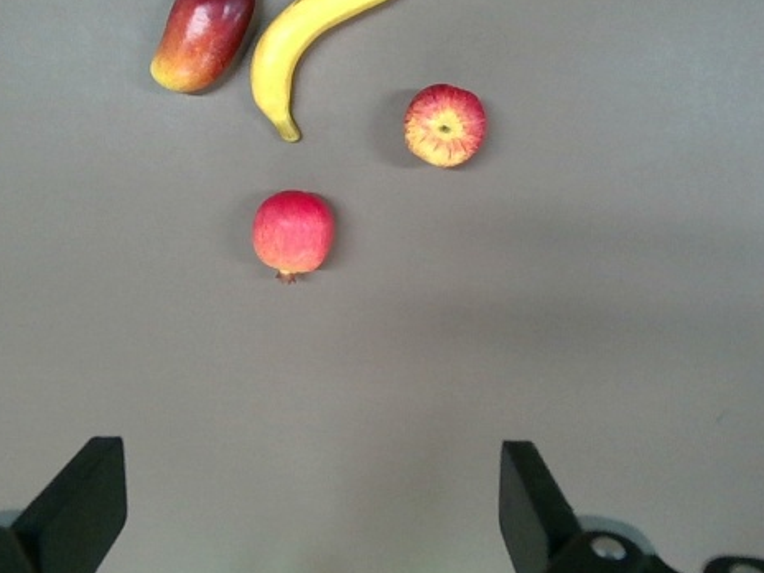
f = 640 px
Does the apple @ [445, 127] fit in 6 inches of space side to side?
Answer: yes
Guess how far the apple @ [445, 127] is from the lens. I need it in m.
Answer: roughly 0.560 meters
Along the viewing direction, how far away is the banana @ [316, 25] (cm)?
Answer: roughly 57.7 centimeters
